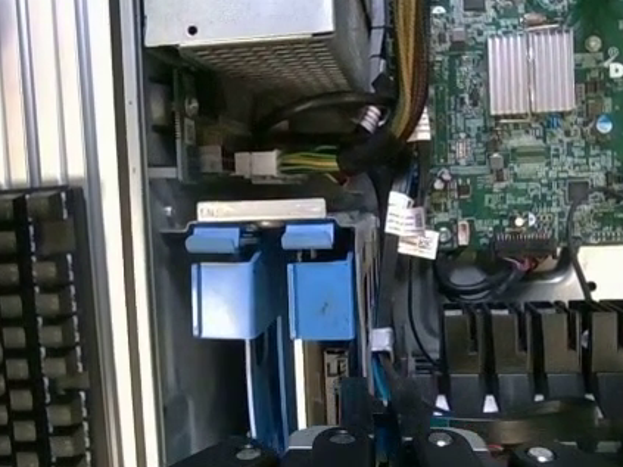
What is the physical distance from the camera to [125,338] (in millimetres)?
386

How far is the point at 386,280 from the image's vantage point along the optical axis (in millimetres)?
260

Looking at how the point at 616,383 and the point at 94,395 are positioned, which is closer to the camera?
the point at 616,383

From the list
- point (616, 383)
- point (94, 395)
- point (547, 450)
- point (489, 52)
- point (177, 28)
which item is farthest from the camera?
point (94, 395)

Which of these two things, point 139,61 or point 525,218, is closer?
point 139,61

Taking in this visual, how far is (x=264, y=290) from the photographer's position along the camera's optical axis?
0.212 m

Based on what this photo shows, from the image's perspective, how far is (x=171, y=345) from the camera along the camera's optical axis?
0.669 feet

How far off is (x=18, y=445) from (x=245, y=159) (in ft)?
0.836

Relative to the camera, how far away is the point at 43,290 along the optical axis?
14.08 inches

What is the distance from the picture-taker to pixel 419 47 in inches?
9.49

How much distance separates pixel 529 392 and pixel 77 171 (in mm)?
302

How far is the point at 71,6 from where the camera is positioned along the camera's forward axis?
1.230ft

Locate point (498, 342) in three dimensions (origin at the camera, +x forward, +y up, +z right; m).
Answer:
(0.248, -0.047, 0.081)

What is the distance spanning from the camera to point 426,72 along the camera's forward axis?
0.245 m

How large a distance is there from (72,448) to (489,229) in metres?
0.280

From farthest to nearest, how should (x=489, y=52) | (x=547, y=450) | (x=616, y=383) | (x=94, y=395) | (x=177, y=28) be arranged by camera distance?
(x=94, y=395)
(x=489, y=52)
(x=616, y=383)
(x=177, y=28)
(x=547, y=450)

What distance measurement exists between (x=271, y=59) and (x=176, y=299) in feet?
0.306

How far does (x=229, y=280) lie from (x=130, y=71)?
0.076m

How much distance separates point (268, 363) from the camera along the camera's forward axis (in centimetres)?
23.6

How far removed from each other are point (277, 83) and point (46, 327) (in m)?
0.214

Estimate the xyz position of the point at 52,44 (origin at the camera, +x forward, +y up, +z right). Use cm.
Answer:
(37.9, 12.3, -16.9)

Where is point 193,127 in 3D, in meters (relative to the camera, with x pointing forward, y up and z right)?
(0.222, 0.040, -0.045)

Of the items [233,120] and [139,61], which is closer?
[139,61]
